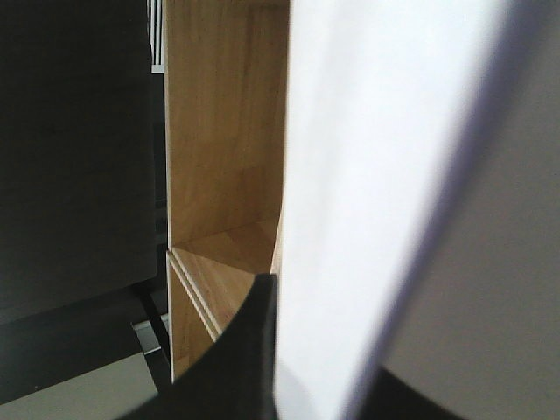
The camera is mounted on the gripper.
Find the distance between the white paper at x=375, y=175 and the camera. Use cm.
5
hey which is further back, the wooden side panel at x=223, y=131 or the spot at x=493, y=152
wooden side panel at x=223, y=131
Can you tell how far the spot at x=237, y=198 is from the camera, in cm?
76
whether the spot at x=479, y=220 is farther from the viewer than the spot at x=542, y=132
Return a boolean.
true
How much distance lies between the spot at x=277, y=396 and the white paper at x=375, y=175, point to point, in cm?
5
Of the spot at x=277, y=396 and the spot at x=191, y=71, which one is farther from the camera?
spot at x=191, y=71
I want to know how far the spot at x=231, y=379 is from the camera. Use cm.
7
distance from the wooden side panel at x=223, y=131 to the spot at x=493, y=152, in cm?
52
